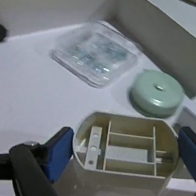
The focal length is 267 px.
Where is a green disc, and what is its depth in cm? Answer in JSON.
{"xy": [156, 92], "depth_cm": 23.7}
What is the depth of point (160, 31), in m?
0.29
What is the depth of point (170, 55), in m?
0.28
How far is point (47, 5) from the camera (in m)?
0.28
